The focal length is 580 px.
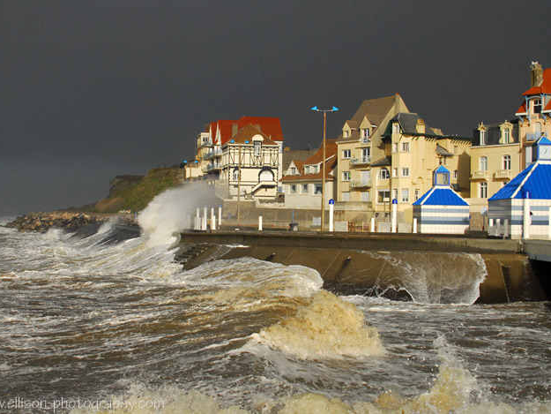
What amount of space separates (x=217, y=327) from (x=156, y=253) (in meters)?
20.1

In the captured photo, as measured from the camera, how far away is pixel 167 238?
126ft

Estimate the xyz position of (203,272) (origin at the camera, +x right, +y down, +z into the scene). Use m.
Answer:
(-2.97, 2.68, 23.72)

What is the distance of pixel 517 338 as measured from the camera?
43.4 ft

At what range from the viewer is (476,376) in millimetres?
10000

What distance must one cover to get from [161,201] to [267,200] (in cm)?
1476

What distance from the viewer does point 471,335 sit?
13.4 m

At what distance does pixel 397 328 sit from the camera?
1407 centimetres

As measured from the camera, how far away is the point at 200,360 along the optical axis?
33.4ft

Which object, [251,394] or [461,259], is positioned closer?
[251,394]

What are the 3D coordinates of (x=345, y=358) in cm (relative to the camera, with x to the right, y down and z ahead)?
(133, 289, 1109)

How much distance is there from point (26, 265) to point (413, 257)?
21.2 metres

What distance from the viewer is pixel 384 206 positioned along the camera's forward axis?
50.2 m

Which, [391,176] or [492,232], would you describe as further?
[391,176]

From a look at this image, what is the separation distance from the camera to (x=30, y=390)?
8.77m

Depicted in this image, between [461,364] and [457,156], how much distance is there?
1750 inches

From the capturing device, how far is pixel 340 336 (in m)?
12.2

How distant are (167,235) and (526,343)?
2934 cm

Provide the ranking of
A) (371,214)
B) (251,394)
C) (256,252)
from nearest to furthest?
(251,394), (256,252), (371,214)

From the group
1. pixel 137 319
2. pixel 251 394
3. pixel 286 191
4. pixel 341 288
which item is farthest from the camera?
pixel 286 191

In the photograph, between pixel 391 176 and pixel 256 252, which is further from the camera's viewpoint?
pixel 391 176

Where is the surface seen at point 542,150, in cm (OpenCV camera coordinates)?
(1104, -233, 2419)

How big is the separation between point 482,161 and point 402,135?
270 inches
